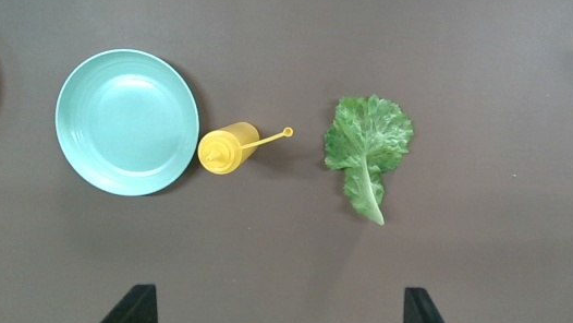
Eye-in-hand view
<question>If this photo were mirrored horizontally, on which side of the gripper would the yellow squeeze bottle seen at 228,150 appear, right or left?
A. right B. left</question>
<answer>A</answer>
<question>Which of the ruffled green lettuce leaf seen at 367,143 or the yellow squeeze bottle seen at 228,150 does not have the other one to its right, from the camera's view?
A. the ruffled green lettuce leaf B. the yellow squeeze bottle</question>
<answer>A</answer>
